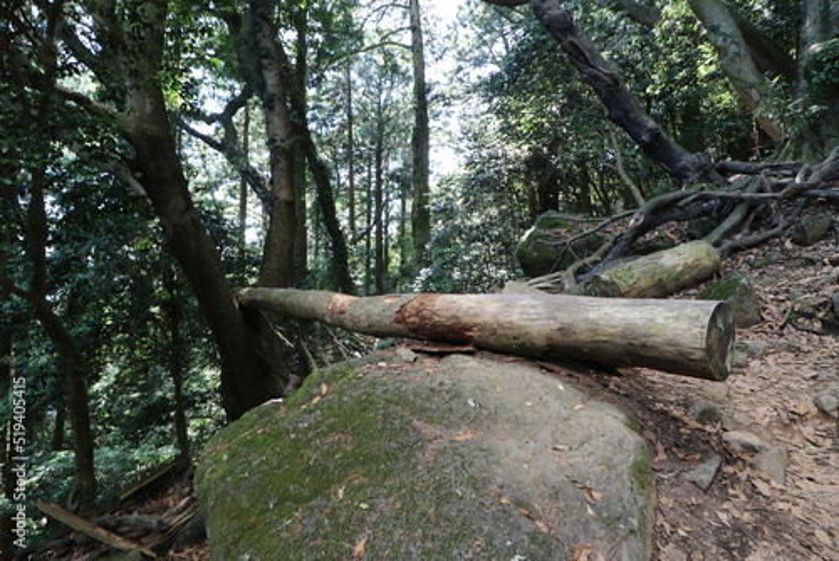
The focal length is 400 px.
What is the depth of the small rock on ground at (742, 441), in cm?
217.4
